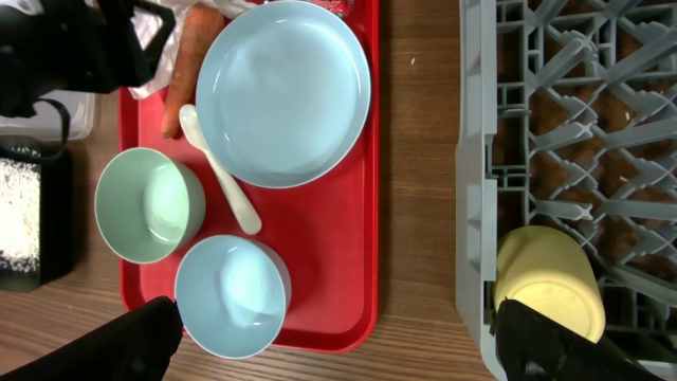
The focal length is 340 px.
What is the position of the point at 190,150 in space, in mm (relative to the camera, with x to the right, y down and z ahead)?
(-163, -44, 387)

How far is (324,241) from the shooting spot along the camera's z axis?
13.80 inches

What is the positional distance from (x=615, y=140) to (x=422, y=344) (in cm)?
23.9

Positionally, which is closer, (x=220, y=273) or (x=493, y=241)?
(x=493, y=241)

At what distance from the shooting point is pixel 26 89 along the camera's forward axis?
22.3 centimetres

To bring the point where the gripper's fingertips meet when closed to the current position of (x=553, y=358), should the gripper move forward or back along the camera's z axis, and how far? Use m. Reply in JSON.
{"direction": "back", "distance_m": 0.025}

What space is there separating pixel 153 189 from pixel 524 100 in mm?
393

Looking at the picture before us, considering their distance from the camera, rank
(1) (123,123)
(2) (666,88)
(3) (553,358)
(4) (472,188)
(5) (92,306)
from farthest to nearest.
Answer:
(5) (92,306) > (1) (123,123) > (2) (666,88) > (4) (472,188) > (3) (553,358)

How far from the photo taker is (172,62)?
36.3 cm

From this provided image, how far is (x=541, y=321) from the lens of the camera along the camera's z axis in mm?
77

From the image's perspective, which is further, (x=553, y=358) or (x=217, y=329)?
(x=217, y=329)

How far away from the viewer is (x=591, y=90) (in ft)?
0.924

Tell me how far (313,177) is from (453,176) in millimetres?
133

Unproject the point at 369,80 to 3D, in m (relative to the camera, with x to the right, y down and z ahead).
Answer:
(0.032, -0.101, 0.319)

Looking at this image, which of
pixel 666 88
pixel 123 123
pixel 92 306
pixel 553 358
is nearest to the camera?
pixel 553 358

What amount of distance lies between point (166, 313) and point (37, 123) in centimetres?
41.5

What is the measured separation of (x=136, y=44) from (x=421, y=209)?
0.272 m

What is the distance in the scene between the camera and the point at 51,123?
0.385m

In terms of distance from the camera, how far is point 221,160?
35.8 centimetres

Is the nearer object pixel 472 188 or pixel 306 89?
pixel 472 188

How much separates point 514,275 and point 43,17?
35.1cm

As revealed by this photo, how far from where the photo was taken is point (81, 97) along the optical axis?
418 millimetres

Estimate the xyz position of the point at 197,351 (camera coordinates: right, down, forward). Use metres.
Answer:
(-0.159, 0.186, 0.392)

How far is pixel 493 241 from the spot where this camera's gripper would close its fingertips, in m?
0.160

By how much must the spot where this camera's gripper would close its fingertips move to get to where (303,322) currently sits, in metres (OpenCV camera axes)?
(-0.033, 0.103, 0.263)

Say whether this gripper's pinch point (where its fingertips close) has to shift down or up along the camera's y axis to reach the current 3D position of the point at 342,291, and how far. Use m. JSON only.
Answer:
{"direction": "down", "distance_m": 0.068}

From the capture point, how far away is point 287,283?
1.100 feet
